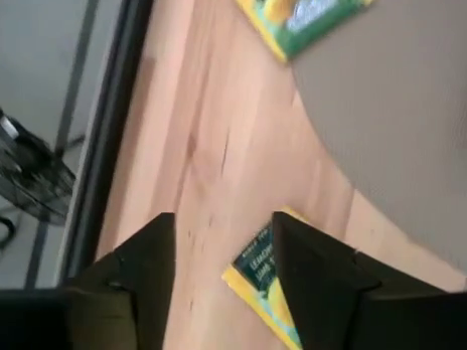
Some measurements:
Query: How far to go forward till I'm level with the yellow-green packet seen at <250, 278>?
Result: 3 inches
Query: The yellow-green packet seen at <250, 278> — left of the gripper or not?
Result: no
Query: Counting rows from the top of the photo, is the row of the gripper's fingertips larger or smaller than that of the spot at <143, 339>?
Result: smaller
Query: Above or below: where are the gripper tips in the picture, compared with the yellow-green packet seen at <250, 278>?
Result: above
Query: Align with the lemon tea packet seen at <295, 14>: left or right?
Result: right
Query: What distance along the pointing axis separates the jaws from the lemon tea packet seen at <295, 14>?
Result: 5 inches
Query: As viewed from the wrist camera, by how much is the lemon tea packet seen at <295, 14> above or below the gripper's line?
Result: 3 inches up
